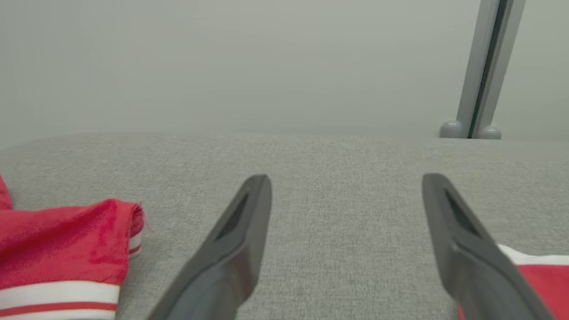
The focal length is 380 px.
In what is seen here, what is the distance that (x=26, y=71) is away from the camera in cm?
74.2

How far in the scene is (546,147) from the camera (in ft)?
1.090

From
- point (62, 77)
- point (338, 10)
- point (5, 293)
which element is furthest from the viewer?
point (62, 77)

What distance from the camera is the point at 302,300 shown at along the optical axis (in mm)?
201

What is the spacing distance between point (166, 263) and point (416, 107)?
1.766ft

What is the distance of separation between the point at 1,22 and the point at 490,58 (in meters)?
0.814

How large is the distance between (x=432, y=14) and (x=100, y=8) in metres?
0.528

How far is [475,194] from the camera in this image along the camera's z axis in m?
0.266

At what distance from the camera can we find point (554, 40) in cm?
53.4

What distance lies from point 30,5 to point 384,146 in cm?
63.8

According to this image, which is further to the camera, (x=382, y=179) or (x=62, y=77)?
(x=62, y=77)

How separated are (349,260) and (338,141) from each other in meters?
0.167

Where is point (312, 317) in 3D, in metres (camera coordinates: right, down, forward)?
(0.014, 0.079, 0.192)

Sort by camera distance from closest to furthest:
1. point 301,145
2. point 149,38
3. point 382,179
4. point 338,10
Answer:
1. point 382,179
2. point 301,145
3. point 338,10
4. point 149,38

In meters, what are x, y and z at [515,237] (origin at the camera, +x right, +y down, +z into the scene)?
(0.148, 0.050, 0.224)

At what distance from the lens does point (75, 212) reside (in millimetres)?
213

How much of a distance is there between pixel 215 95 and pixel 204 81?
30 millimetres

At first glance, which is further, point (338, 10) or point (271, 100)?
point (271, 100)

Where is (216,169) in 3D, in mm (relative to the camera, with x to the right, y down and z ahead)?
(-55, 8, 329)

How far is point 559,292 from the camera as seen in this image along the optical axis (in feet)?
0.553

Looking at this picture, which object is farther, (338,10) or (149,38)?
(149,38)

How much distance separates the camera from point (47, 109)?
0.780 metres

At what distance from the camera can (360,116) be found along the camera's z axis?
0.680 m
